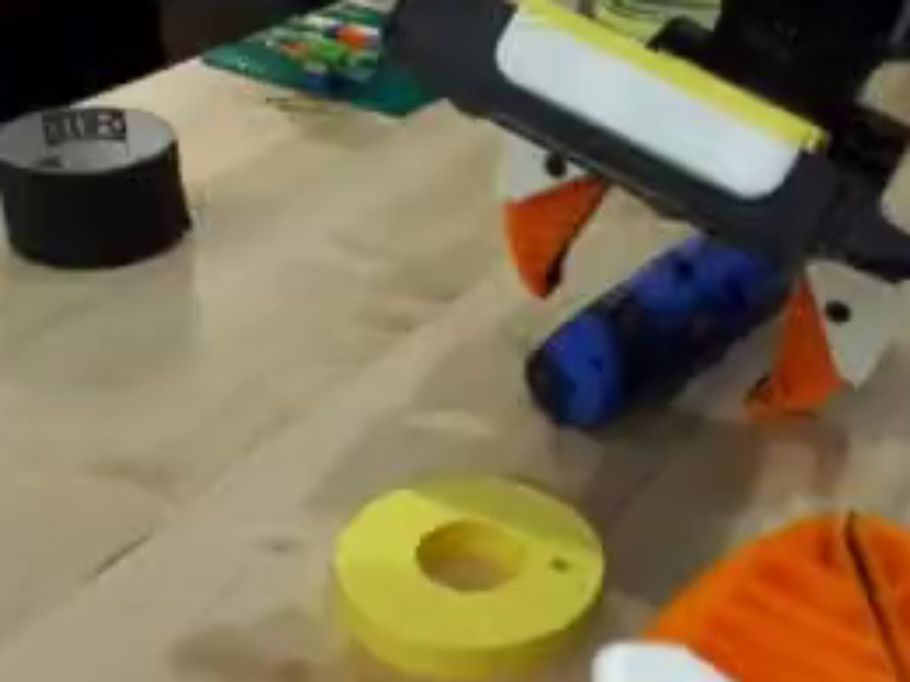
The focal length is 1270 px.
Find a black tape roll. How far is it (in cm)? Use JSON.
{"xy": [82, 159], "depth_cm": 60.0}
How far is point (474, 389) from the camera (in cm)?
53.8
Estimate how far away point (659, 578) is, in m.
0.446
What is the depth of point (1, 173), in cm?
59.0
